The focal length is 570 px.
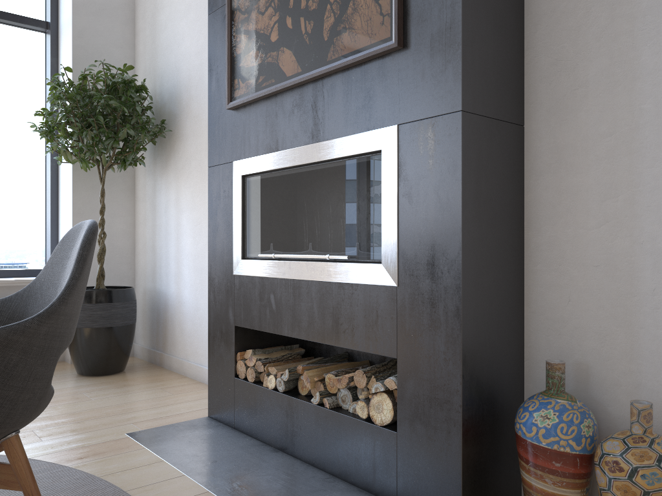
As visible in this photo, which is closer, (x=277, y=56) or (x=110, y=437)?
(x=277, y=56)

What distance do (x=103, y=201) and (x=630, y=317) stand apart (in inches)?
126

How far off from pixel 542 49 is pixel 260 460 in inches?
69.1

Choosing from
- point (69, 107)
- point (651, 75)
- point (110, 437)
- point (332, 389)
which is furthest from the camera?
point (69, 107)

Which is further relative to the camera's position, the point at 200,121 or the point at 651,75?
the point at 200,121

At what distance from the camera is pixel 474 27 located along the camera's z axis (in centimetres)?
165

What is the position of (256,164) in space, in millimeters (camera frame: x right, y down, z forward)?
(-316, -354, 2427)

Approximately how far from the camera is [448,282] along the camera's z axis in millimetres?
1650

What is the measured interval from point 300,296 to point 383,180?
60 centimetres

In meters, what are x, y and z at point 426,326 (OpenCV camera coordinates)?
(0.29, 0.24, 1.72)

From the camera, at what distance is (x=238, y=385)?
2.55 meters

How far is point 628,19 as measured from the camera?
1579 millimetres

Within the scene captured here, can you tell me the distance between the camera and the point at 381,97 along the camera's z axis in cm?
186

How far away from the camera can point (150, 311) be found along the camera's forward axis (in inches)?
161

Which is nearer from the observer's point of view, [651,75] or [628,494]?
[628,494]

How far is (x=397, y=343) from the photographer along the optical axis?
1.81 meters

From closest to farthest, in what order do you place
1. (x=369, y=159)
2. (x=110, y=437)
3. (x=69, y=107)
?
(x=369, y=159) → (x=110, y=437) → (x=69, y=107)

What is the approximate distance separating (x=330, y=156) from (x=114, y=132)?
2336 millimetres

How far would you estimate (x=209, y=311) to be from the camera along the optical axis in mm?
2753

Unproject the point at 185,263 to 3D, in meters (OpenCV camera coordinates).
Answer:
(-0.93, 0.10, 3.66)

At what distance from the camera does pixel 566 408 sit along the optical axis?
154 centimetres

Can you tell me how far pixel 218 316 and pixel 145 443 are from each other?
626 mm

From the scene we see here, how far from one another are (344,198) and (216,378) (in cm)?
120
